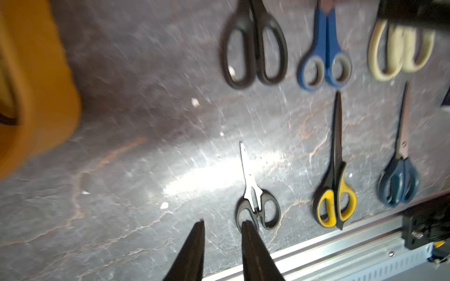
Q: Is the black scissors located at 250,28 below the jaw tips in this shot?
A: no
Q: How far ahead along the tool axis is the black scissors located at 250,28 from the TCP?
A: 0.120 metres
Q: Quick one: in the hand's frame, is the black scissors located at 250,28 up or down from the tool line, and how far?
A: up by 0.109 metres
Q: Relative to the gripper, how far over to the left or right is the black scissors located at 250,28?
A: right by 0.027 metres
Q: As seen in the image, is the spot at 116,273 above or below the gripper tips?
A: below
